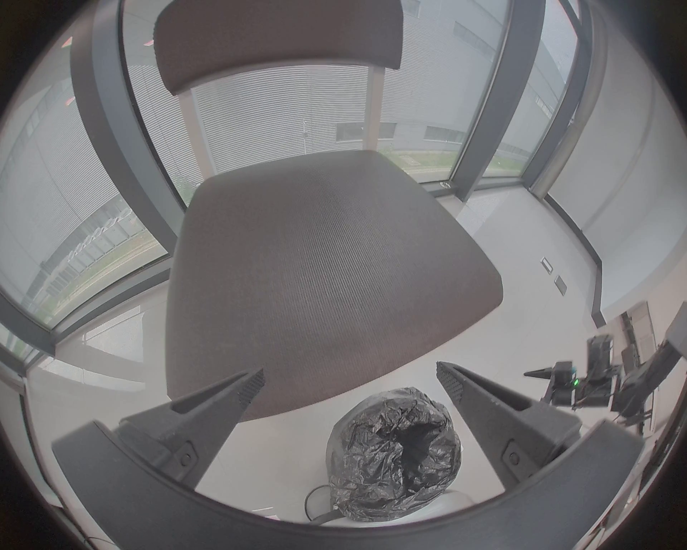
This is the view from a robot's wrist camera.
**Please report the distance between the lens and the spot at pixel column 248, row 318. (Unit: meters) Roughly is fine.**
I'd estimate 0.15 m.

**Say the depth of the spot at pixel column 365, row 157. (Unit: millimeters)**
313 mm or so.

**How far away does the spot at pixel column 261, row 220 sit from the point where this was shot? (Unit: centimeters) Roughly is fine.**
Somewhere near 21 cm.

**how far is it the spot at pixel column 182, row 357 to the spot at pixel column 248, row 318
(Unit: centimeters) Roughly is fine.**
My estimate is 7 cm.

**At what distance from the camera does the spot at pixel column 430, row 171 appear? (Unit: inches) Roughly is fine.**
Roughly 36 in.

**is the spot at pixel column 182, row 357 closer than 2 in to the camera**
nope

